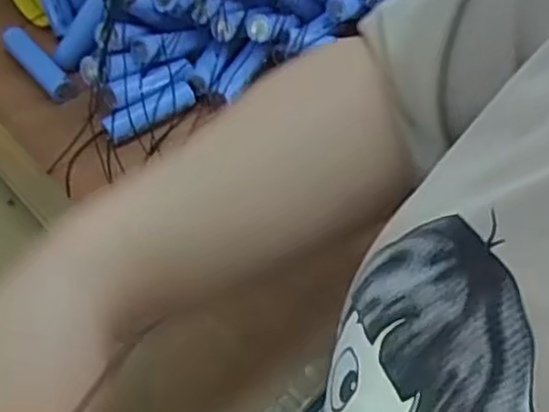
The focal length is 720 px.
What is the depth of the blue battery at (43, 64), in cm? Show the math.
Opposite edges: (5, 30), (70, 98)
Physical span: about 6.5 cm
Span in pixels = sqrt((70 - 5)^2 + (98 - 30)^2) = 94 px
Depth = focal length * physical span / span in pixels = 720 * 6.5 / 94 = 49.8 cm
